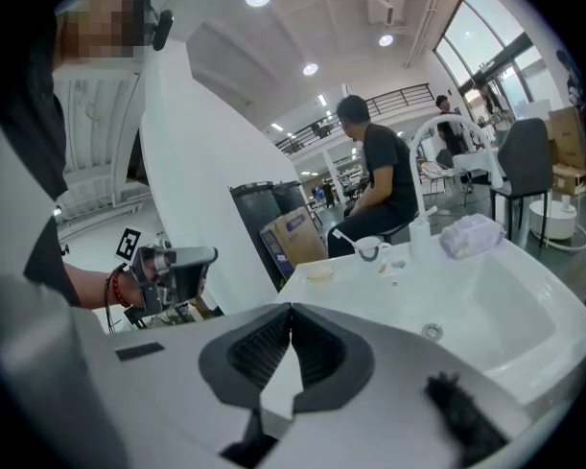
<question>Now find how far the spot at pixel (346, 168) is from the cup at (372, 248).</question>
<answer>Approximately 242.2 in.</answer>
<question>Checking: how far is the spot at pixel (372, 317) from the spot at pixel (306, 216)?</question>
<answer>46.8 in or so.</answer>
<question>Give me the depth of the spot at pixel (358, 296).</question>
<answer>The depth is 13.6 in.</answer>
